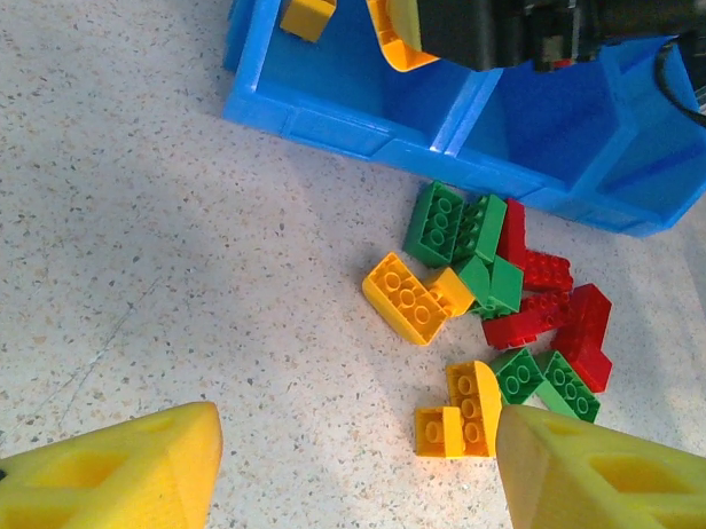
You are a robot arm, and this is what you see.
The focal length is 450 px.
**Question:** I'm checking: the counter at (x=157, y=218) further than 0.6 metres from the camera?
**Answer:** No.

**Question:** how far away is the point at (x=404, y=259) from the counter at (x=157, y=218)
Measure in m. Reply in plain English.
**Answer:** That's roughly 0.179 metres.

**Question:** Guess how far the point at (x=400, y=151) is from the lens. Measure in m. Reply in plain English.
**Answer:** Looks like 0.322 metres.

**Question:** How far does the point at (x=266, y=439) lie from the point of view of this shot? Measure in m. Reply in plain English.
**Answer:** It's about 0.258 metres away.

